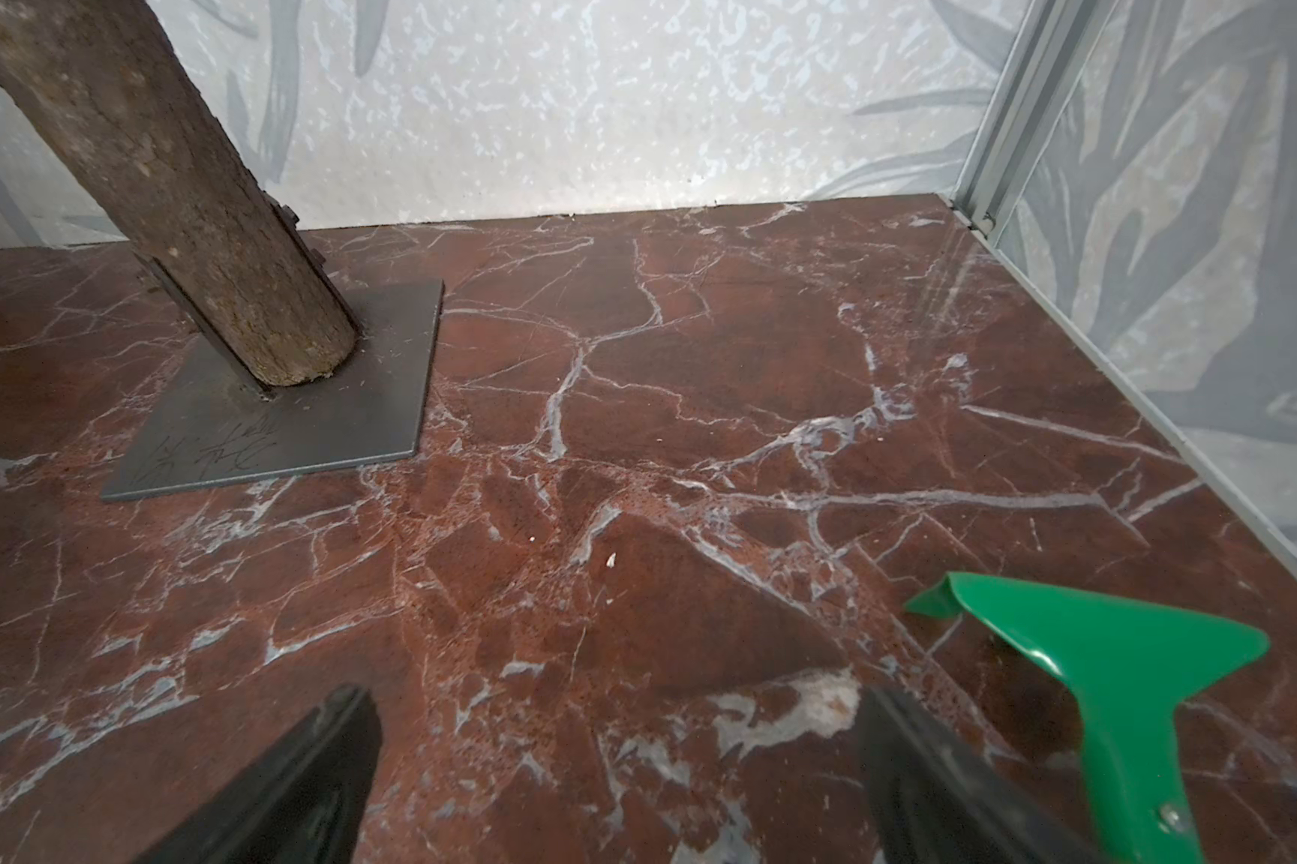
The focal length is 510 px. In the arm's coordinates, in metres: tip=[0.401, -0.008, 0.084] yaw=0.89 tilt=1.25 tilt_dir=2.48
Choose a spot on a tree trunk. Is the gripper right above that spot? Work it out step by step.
Tree trunk: at (62, 31)
Spot straight below the gripper: (633, 800)
Error right in the image ≈ -0.175 m
Error up in the image ≈ 0.165 m
Image right, in the arm's axes = (cos(yaw), sin(yaw)) = (cos(0.89), sin(0.89)) = (0.629, 0.777)
Image up, in the arm's axes = (-sin(yaw), cos(yaw)) = (-0.777, 0.629)
Move = error right * image right + error up * image up = -0.175 * (0.629, 0.777) + 0.165 * (-0.777, 0.629) = (-0.238, -0.032) m
Target = tip + move = (0.401, -0.008) + (-0.238, -0.032) = (0.163, -0.040) m
Distance to move = sqrt((-0.238)^2 + (-0.032)^2) = 0.240 m
Lined up (within 0.02 m)? 0.240 >= 0.02, so no
